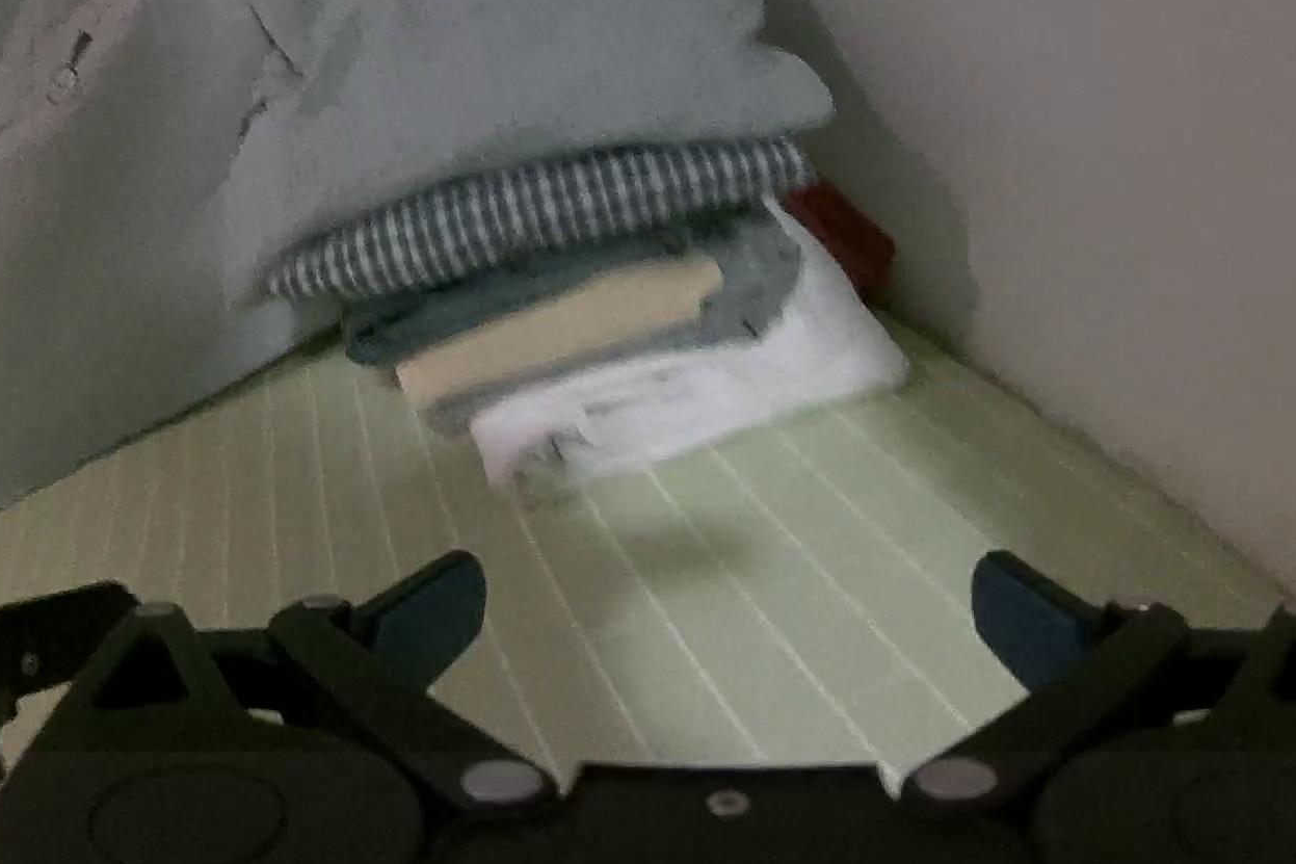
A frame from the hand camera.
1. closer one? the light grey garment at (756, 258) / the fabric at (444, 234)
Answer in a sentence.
Between the light grey garment at (756, 258) and the fabric at (444, 234), the one closer to the camera is the fabric.
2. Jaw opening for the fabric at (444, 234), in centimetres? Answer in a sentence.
The fabric at (444, 234) is roughly 4 centimetres across.
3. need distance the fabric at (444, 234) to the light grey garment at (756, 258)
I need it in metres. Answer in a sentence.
From the fabric at (444, 234) to the light grey garment at (756, 258) it is 0.16 metres.
